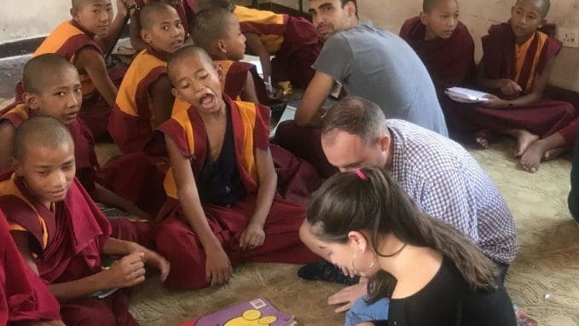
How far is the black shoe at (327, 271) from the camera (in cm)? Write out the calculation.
Edge pixels: (297, 274), (356, 281)
Physical span across the view ≈ 22.5 cm
Apparent span = √((356 − 297)² + (281 − 274)²) = 59 px
Focal length ≈ 790 px
Distance = focal length × physical span ÷ apparent span = 790 × 22.5 ÷ 59 = 301.3 cm
